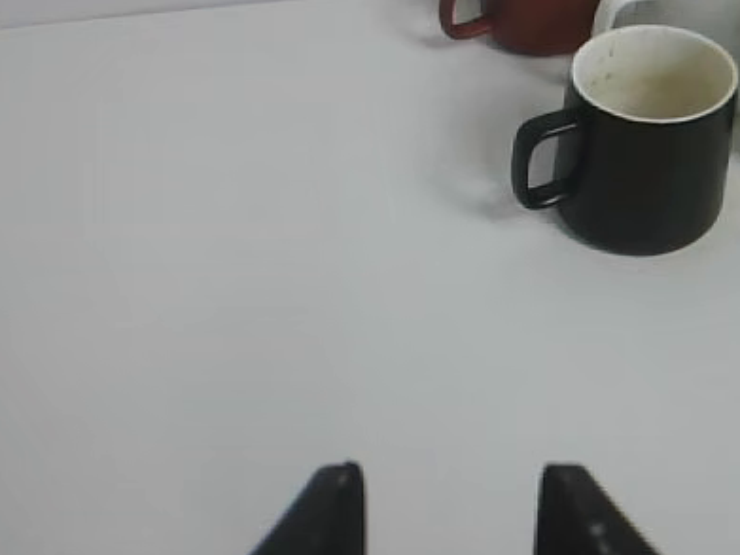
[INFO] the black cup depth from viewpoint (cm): 43.3
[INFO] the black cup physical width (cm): 10.1
